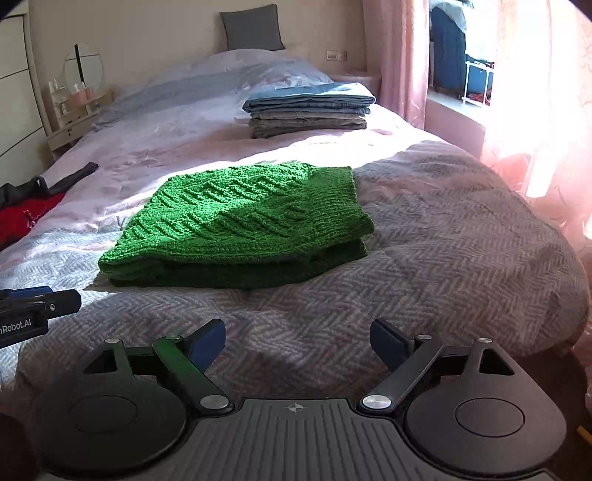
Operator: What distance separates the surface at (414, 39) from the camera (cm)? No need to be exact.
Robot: Looks like 105 cm.
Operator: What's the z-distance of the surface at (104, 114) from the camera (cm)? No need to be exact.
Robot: I'd say 124 cm.
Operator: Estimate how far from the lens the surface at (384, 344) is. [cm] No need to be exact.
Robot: It's about 11 cm away.
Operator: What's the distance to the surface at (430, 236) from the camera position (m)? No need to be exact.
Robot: It's about 0.26 m away.
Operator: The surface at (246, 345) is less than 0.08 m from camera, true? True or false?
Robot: False
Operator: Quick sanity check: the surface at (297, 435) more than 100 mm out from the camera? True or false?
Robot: False
